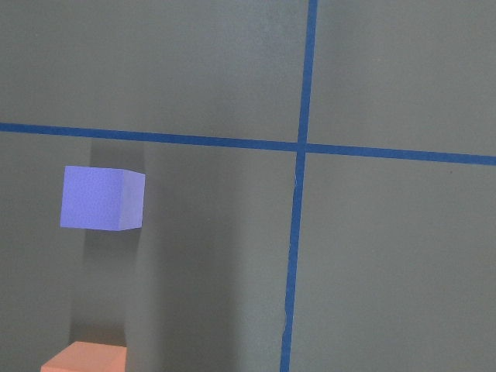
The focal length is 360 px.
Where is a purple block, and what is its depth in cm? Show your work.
Location: (102, 198)
Endpoints: (63, 196), (142, 201)
Size in pixels = √((142 - 63)² + (201 - 196)²) = 79 px
Physical size ≈ 7.9 cm
Distance = focal length × physical size / size in pixels = 360 × 7.9 / 79 = 36.0 cm
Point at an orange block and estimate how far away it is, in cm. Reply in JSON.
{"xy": [81, 356], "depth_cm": 37.3}
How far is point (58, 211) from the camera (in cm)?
41.5
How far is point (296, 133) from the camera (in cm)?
40.3
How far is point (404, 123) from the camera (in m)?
0.397
